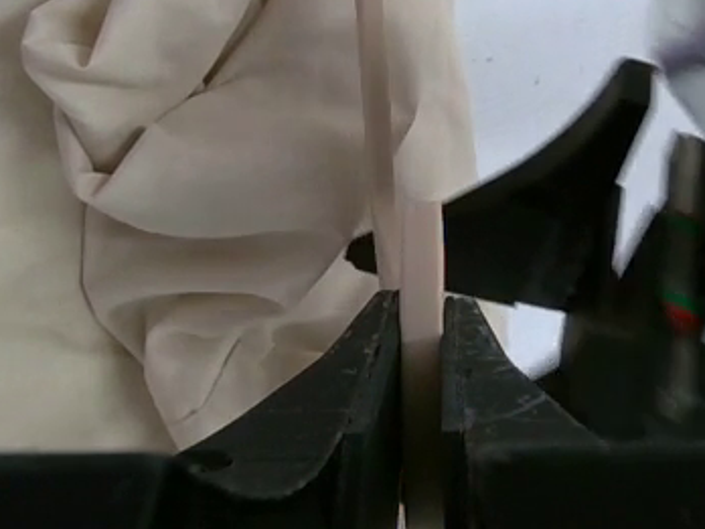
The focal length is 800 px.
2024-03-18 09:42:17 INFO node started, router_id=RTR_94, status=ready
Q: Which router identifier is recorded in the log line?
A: RTR_94
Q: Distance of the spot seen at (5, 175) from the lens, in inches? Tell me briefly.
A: I'd say 10.2 inches.
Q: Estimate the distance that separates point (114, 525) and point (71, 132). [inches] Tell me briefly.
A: Roughly 9.3 inches in a straight line.
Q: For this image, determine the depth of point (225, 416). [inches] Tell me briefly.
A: It's roughly 12.3 inches from the lens.
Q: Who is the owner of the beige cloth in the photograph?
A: The owner of the cloth cannot be determined from the photograph.
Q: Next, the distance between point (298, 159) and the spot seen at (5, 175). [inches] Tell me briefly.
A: Roughly 3.6 inches in a straight line.
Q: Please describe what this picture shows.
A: Dark gripper jaws are closed on a narrow pale strip beside a crumpled beige cloth, with another black mechanical part and a white surface visible to the right.
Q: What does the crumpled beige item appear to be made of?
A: Woven fabric
